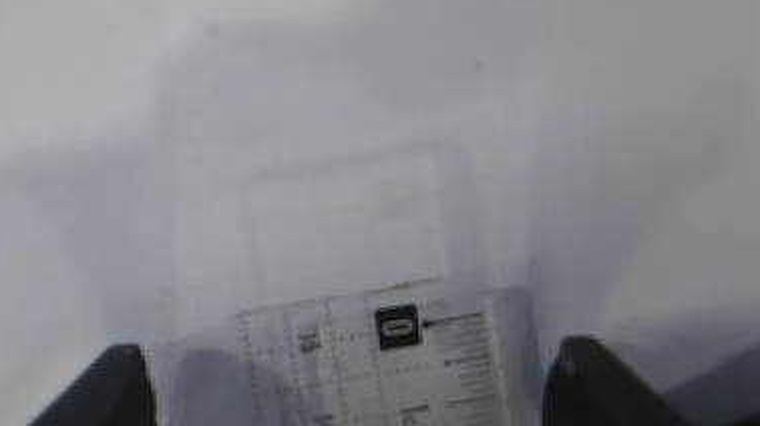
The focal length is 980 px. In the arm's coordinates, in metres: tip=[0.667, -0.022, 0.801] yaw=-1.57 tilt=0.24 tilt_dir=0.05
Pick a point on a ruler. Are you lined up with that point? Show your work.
Ruler: at (389, 422)
Where the gripper would land: (341, 344)
Gap right in the picture ≈ 0.006 m
Gap up in the picture ≈ -0.010 m
Picture right, in the arm's axes = (cos(yaw), sin(yaw)) = (cos(-1.57), sin(-1.57)) = (0.001, -1.000)
Picture up, in the arm's axes = (-sin(yaw), cos(yaw)) = (1.000, 0.001)
Move = gap right * picture right + gap up * picture up = 0.006 * (0.001, -1.000) + (-0.010) * (1.000, 0.001) = (-0.010, -0.006) m
New position = tip + move = (0.667, -0.022) + (-0.010, -0.006) = (0.657, -0.028) m
Length of the move = sqrt((-0.010)^2 + (-0.006)^2) = 0.012 m
Lined up (within 0.02 m)? 0.012 < 0.02, so yes
